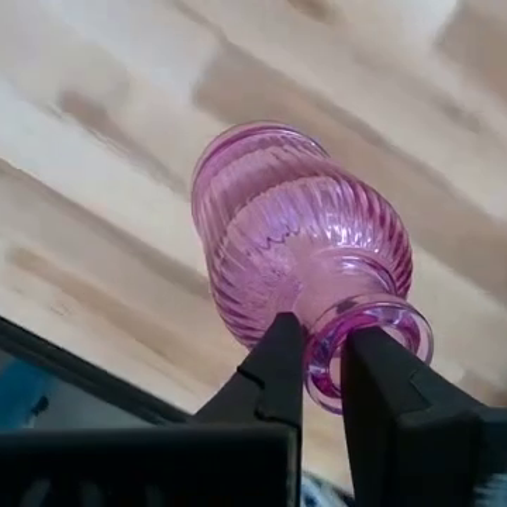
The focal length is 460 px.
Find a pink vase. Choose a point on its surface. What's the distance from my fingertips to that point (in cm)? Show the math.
Where the fingertips would meet: pixel (318, 331), depth ≈ 10.9 cm
Pink vase: pixel (300, 230), depth ≈ 11.7 cm
Forward = object depth - fingertip depth = 11.7 - 10.9 = 0.8 cm
Right of the fingertips ≈ -0.4 cm
Down from the fingertips ≈ -2.4 cm
Distance = sqrt(forward^2 + right^2 + down^2) = sqrt(0.8^2 + (-0.4)^2 + (-2.4)^2) = 2.6 cm
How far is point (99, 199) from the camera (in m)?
0.28
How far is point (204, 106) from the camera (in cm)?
26.7
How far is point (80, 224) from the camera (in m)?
0.28
